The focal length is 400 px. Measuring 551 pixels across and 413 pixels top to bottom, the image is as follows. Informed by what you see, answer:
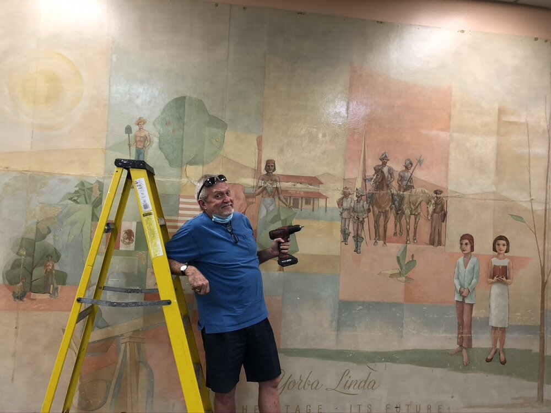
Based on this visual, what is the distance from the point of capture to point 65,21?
2.66 metres

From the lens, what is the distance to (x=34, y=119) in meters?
2.62

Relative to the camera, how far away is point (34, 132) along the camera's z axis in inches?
103

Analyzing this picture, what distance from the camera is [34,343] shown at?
258cm

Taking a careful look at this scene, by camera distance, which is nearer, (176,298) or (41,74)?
(176,298)

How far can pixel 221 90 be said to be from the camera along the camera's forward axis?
2.75 meters

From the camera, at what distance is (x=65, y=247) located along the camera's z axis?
2.62 meters

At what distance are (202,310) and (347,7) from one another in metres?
2.33

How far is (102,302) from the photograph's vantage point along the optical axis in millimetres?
2066

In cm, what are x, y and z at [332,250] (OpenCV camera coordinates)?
(41, 31, 282)

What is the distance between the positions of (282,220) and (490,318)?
66.8 inches

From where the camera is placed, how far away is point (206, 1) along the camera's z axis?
276 centimetres

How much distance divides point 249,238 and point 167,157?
2.80 ft

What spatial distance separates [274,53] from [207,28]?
489 mm

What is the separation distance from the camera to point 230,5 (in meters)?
2.78

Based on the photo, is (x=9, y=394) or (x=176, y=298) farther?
(x=9, y=394)

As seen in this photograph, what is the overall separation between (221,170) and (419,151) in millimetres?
1449

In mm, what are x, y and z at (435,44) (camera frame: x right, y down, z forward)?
(1196, -1208, 2965)

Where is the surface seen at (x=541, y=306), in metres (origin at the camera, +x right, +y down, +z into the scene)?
(1.99, 0.75, 2.97)

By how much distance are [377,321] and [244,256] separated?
3.90 ft

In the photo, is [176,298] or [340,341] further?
[340,341]
